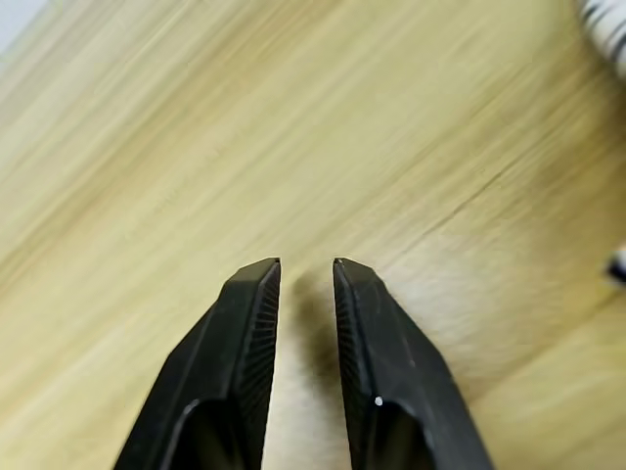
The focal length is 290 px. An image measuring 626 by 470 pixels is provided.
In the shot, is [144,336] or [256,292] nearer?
[256,292]

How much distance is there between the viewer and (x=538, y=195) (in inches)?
3.84

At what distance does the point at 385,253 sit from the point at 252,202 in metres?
0.067

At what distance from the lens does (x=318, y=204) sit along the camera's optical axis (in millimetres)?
127

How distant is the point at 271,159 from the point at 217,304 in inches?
3.74

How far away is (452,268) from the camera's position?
0.100 metres

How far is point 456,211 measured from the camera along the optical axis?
0.105 m

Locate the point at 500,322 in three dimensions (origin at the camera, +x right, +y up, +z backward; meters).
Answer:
(0.057, -0.022, -0.092)

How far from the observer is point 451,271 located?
0.327 feet

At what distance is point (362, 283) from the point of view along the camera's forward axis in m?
0.074

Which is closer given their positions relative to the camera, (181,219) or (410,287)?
(410,287)

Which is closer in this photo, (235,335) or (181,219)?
(235,335)

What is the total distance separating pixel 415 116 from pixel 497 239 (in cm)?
6.0

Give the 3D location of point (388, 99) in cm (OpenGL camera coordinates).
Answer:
(3.2, 6.6, -12.9)

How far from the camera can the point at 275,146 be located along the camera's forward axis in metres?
0.146

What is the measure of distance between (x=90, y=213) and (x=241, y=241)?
0.395 feet

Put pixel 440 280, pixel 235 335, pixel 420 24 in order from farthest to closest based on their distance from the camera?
pixel 420 24 > pixel 440 280 > pixel 235 335

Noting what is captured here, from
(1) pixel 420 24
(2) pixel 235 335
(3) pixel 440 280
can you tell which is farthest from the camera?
(1) pixel 420 24

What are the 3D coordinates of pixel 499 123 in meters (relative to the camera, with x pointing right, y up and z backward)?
(0.067, 0.047, -0.109)

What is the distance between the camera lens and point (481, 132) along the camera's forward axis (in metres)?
0.110

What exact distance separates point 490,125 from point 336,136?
6.0 centimetres

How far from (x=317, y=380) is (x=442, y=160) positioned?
0.094 metres

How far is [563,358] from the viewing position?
0.277ft
